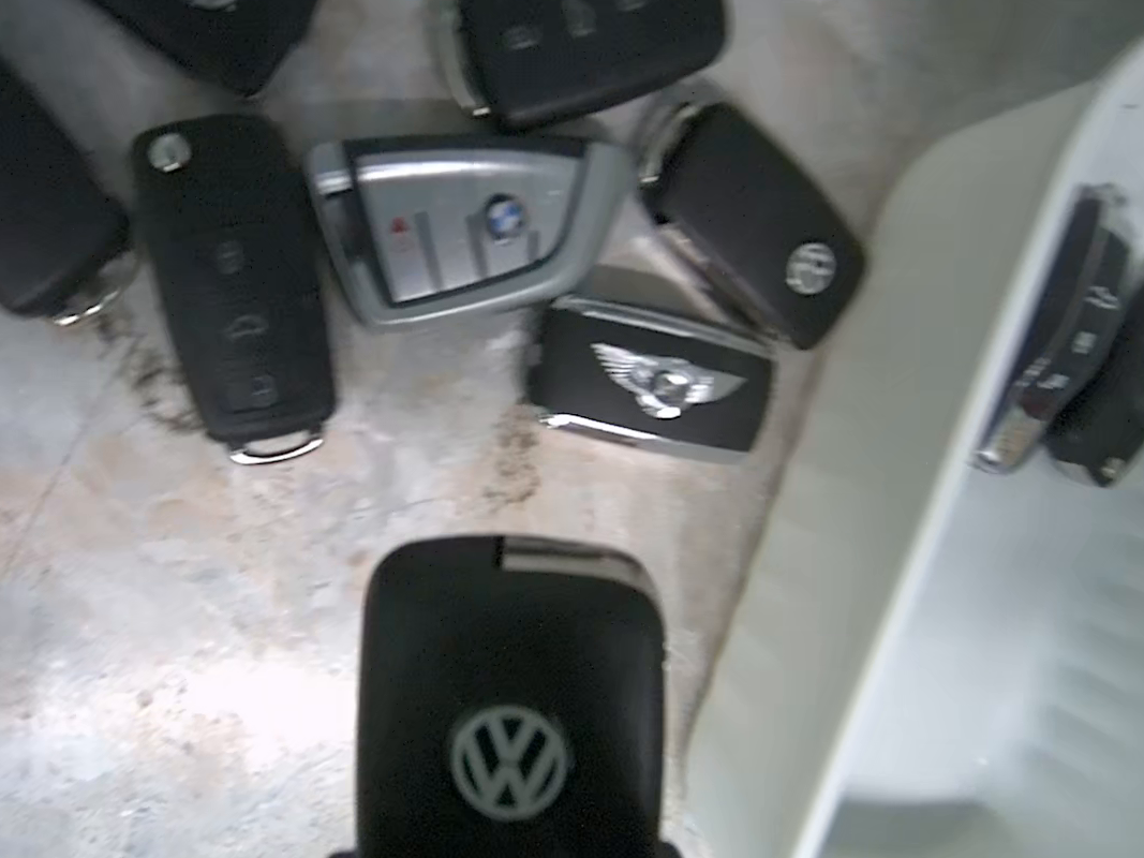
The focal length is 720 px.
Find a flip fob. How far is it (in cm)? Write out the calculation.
Location: (225, 221)
Edges: (164, 313), (315, 263)
Span in pixels = sqrt((315 - 164)^2 + (313 - 263)^2) = 159 px
Real span: about 3.3 cm
Distance from the camera = focal length * real span / span in pixels = 720 * 3.3 / 159 = 14.9 cm
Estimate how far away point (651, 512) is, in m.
0.21
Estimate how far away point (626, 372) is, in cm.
18.3
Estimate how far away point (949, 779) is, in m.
0.26
